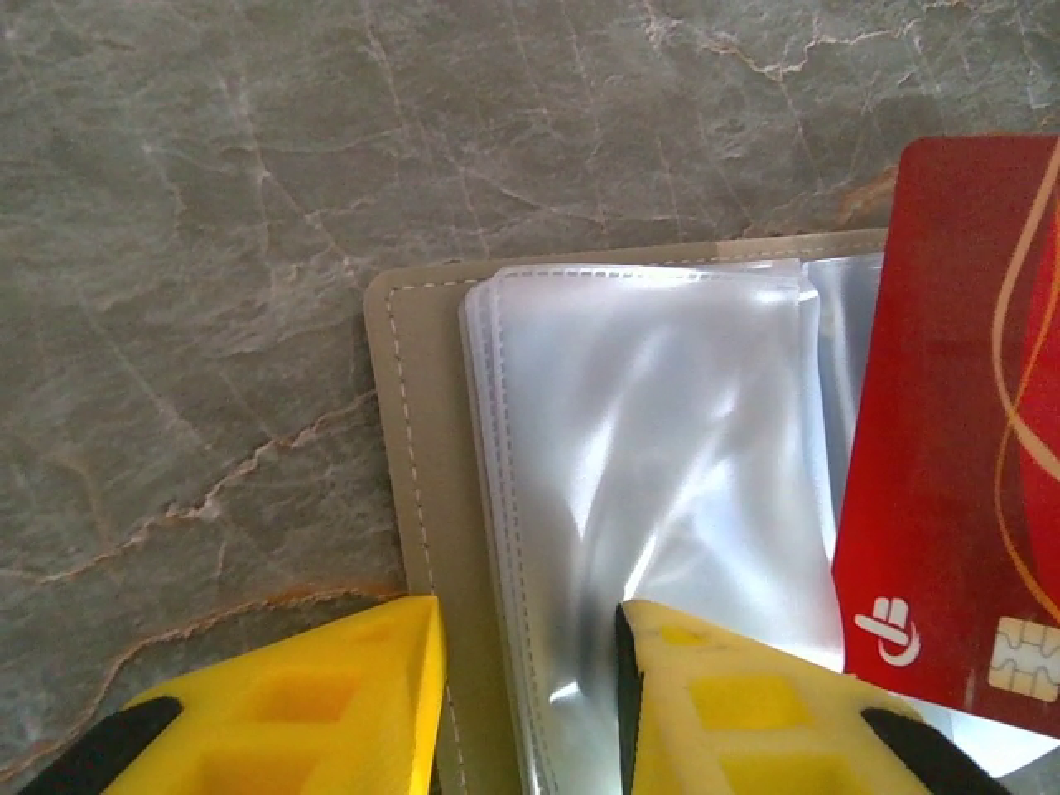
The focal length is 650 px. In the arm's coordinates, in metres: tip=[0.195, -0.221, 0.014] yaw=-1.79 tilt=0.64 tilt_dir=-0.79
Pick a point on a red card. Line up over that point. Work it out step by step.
Red card: pixel (948, 558)
Spot straight below the gripper: (530, 640)
Gap right in the image ≈ 0.060 m
Gap up in the image ≈ 0.010 m
Image right, in the arm's axes = (cos(yaw), sin(yaw)) = (cos(-1.79), sin(-1.79)) = (-0.217, -0.976)
Image up, in the arm's axes = (-sin(yaw), cos(yaw)) = (0.976, -0.217)
Move = gap right × image right + gap up × image up = 0.060 × (-0.217, -0.976) + 0.010 × (0.976, -0.217) = (-0.003, -0.061) m
New position = tip + move = (0.195, -0.221) + (-0.003, -0.061) = (0.192, -0.282) m
Distance to move = √((-0.003)² + (-0.061)²) = 0.061 m
Lined up before the move (within 0.02 m)? 0.061 ≥ 0.02, so no
